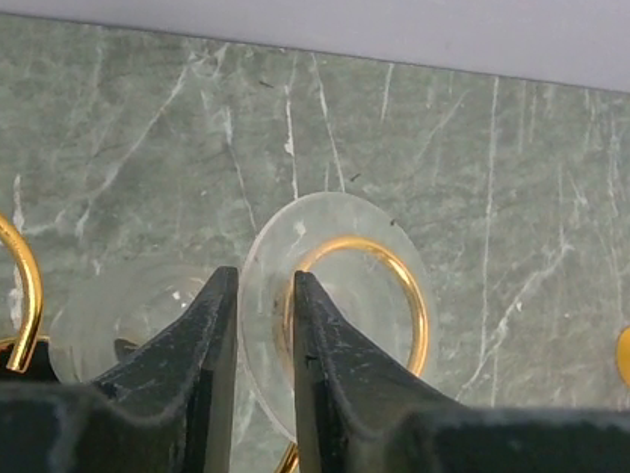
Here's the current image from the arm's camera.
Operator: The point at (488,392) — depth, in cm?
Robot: Looking through the camera, the point at (488,392) is about 60.0 cm away.
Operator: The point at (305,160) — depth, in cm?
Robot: Looking through the camera, the point at (305,160) is about 51.6 cm away.
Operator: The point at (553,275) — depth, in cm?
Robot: Looking through the camera, the point at (553,275) is about 67.0 cm away.
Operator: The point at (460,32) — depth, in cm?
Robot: Looking through the camera, the point at (460,32) is about 53.6 cm away.
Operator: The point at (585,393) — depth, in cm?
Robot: Looking through the camera, the point at (585,393) is about 67.5 cm away.
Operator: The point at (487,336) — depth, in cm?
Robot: Looking through the camera, the point at (487,336) is about 60.7 cm away.
